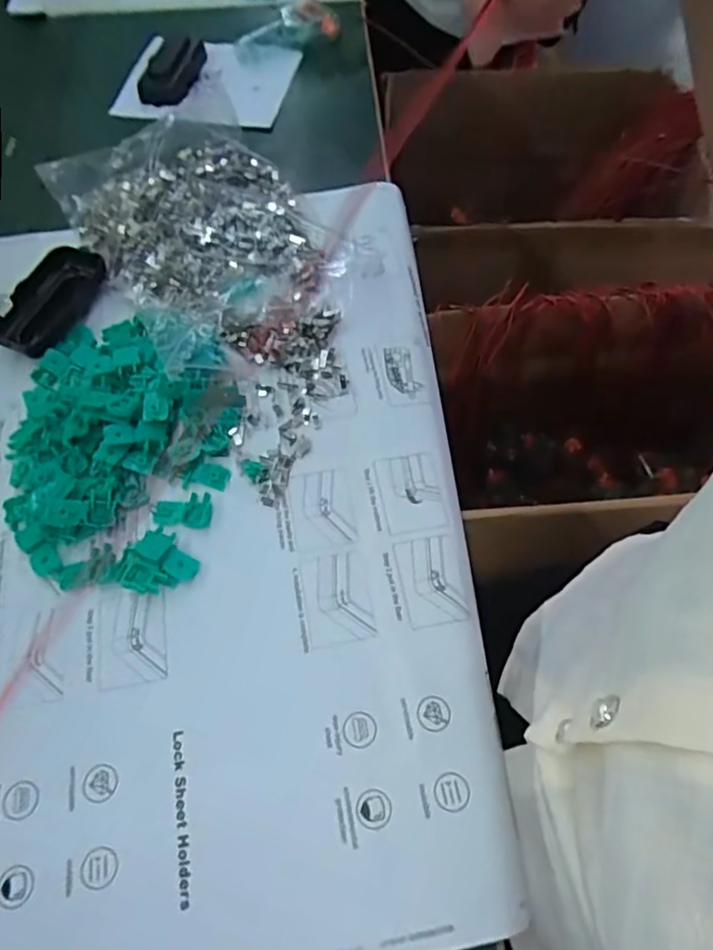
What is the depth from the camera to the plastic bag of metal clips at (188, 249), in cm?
54.4
